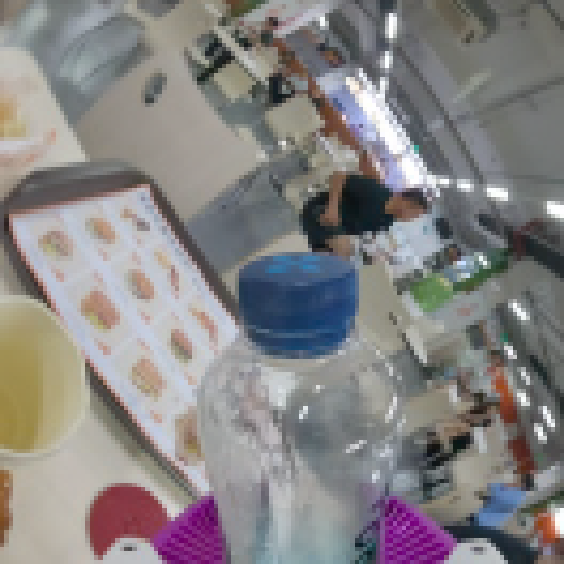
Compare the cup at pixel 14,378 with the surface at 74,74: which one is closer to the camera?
cup at pixel 14,378
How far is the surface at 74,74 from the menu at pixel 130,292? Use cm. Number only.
247.1
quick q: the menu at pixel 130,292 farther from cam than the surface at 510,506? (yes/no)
no
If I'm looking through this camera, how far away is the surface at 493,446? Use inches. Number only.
142.5
